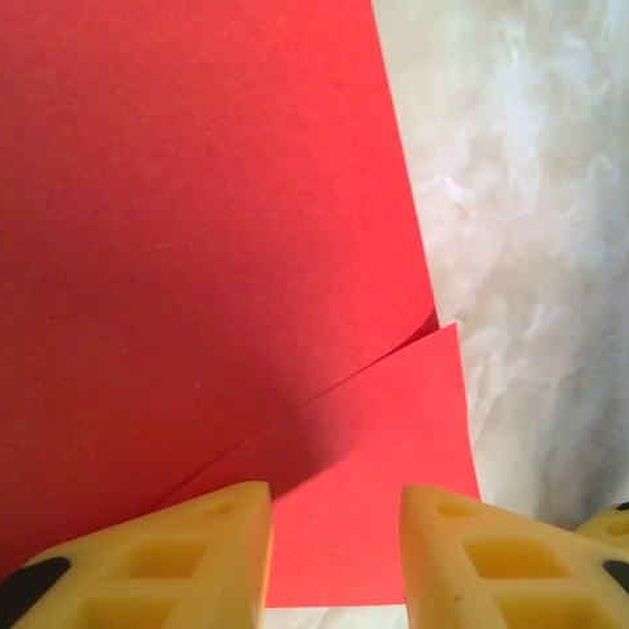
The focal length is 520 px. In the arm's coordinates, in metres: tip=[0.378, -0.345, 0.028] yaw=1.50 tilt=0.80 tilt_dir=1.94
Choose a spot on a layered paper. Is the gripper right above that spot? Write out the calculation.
Layered paper: at (182, 262)
Spot straight below the gripper: (299, 487)
Offset right in the picture ~ -0.023 m
Offset up in the picture ~ 0.044 m
Picture right, in the arm's axes = (cos(yaw), sin(yaw)) = (cos(1.50), sin(1.50)) = (0.071, 0.997)
Picture up, in the arm's axes = (-sin(yaw), cos(yaw)) = (-0.997, 0.071)
Move = offset right * picture right + offset up * picture up = -0.023 * (0.071, 0.997) + 0.044 * (-0.997, 0.071) = (-0.046, -0.020) m
Target = tip + move = (0.378, -0.345) + (-0.046, -0.020) = (0.332, -0.365) m
Distance to move = sqrt((-0.046)**2 + (-0.020)**2) = 0.050 m
Lined up (within 0.02 m)? 0.050 >= 0.02, so no
